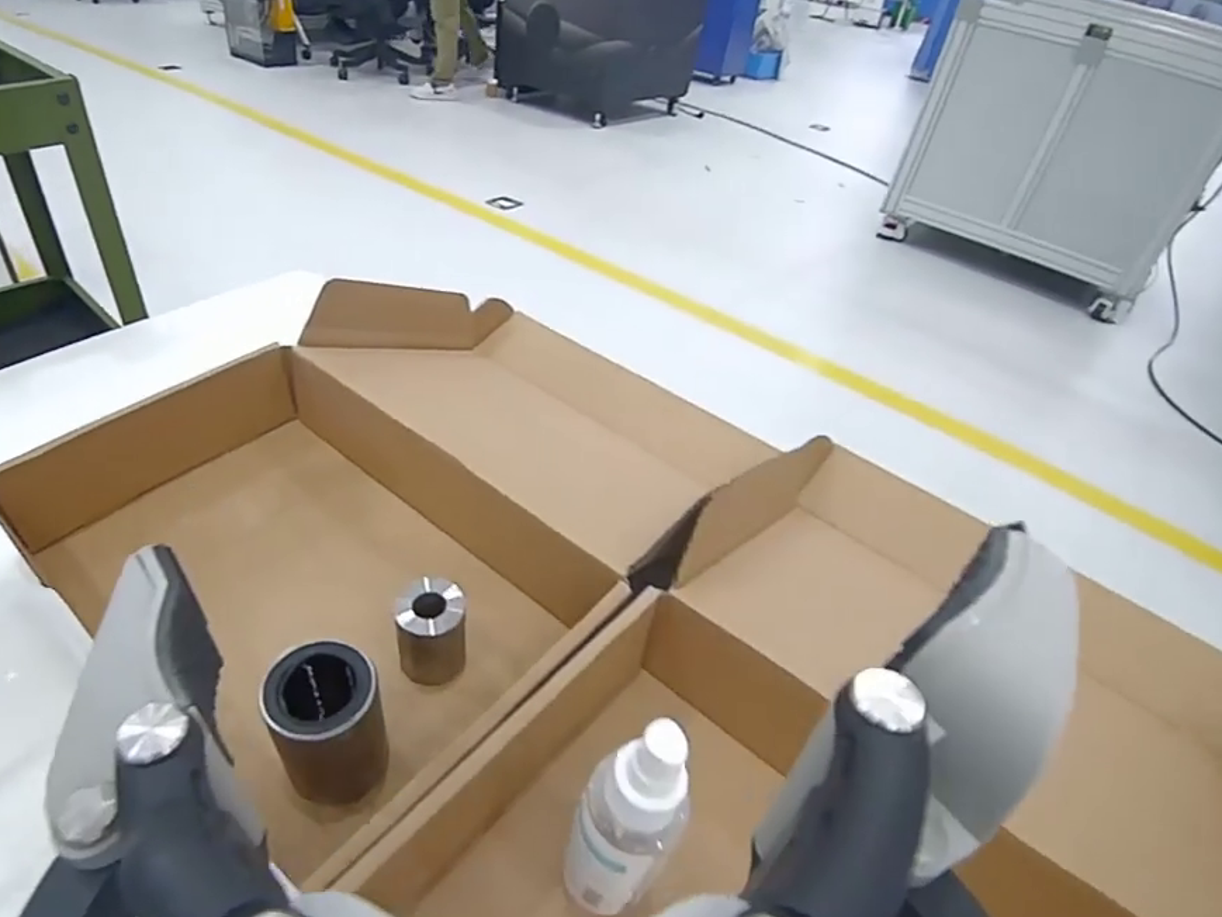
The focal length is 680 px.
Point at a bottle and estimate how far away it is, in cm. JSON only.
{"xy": [632, 817], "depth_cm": 23.3}
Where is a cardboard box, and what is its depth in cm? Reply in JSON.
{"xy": [438, 436], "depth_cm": 43.1}
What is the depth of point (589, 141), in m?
3.06
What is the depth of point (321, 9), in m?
3.61
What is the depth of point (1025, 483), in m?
1.53
